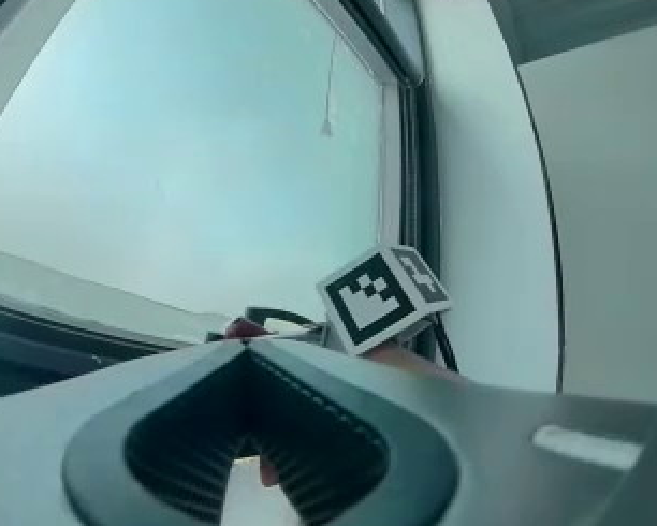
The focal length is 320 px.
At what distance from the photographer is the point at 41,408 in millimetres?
57

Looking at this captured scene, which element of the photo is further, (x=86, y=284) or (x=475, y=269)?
(x=475, y=269)

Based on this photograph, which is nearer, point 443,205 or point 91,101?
point 91,101

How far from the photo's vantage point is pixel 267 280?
17.69 inches

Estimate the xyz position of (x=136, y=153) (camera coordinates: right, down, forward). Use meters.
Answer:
(-0.200, -0.112, 0.286)

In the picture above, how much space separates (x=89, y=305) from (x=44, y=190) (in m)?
0.12

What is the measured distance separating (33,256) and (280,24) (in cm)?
53.2

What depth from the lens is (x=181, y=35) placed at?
314 millimetres

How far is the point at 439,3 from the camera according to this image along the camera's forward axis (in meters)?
0.91

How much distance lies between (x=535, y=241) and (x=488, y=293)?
0.14 metres

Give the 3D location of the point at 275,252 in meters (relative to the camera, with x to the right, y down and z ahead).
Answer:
(-0.073, -0.014, 0.461)

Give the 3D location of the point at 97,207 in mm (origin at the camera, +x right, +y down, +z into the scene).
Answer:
(-222, -47, 259)

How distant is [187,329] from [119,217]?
0.15 metres

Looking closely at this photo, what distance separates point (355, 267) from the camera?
10.44 inches

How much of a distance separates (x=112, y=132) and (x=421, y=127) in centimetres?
77.1

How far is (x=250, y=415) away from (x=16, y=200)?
272 millimetres

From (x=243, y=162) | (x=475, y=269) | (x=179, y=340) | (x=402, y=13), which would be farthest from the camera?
(x=402, y=13)

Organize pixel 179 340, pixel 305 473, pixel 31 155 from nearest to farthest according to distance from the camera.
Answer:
pixel 305 473
pixel 31 155
pixel 179 340

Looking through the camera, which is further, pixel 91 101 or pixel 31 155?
pixel 91 101

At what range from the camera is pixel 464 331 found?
712mm

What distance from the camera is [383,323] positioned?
24.7cm

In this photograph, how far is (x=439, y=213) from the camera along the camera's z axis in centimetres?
77.3

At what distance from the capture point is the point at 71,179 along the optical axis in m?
0.23
